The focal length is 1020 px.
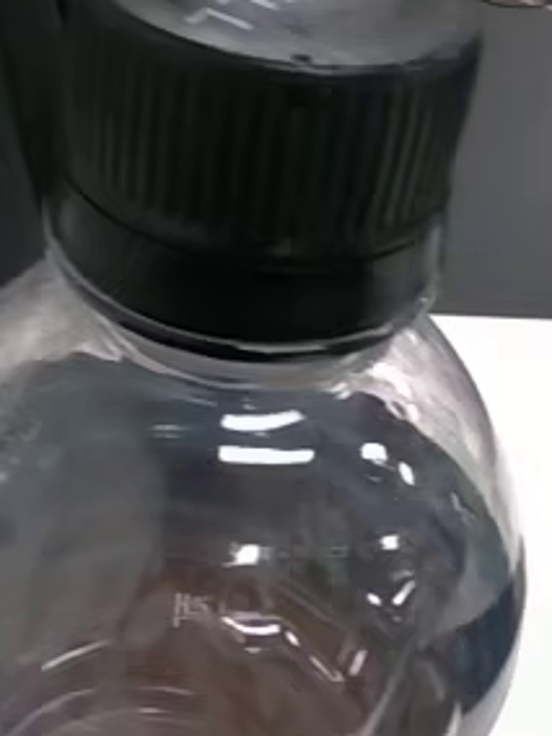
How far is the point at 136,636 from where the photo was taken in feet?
0.293

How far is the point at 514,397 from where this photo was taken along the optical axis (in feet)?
1.039

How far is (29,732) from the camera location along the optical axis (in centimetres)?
9.1

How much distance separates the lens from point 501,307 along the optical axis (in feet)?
5.740

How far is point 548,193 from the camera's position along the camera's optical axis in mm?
2060

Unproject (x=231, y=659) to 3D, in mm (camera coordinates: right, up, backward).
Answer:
(-4, -25, -90)

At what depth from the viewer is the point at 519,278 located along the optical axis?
1816 mm

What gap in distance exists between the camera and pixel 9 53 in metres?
0.528

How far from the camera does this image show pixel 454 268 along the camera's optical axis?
1822mm

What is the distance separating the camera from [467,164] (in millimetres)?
2108
